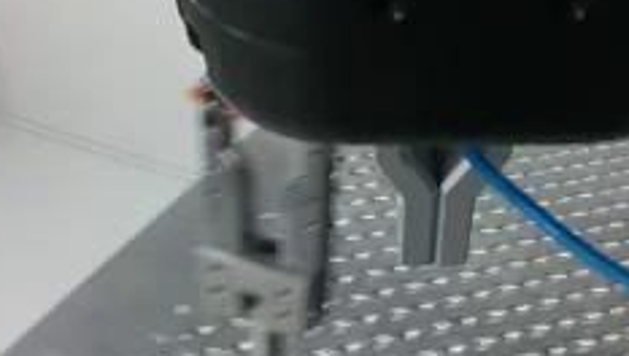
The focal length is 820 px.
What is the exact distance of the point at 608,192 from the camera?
18.14 inches

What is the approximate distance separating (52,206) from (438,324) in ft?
4.375

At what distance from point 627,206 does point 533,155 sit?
6.5 centimetres

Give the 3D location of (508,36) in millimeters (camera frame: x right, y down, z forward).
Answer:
(20, -14, 82)

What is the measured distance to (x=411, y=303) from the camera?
0.374 metres

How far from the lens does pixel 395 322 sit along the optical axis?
0.363m

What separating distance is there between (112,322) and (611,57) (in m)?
0.306

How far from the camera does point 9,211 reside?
156.6 cm

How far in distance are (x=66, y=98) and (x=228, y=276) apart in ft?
5.166

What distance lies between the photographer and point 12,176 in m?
1.659

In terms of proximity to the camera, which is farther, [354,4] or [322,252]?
[322,252]

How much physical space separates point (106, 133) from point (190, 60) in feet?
0.990

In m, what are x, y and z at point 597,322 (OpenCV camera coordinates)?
(0.131, 0.067, 0.371)

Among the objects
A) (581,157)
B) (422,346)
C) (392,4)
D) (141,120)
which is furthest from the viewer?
(141,120)

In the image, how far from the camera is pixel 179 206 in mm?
429

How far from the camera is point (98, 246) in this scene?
1490 millimetres

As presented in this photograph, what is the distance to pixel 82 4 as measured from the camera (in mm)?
1543

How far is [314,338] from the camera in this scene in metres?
0.353

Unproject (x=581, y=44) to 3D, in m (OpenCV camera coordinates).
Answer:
(0.027, -0.014, 0.082)

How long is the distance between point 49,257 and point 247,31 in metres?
1.453

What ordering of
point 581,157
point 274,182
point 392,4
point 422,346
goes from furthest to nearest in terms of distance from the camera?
point 581,157 > point 422,346 > point 274,182 > point 392,4

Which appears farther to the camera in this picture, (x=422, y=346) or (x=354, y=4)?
(x=422, y=346)

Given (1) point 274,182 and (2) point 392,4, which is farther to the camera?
(1) point 274,182
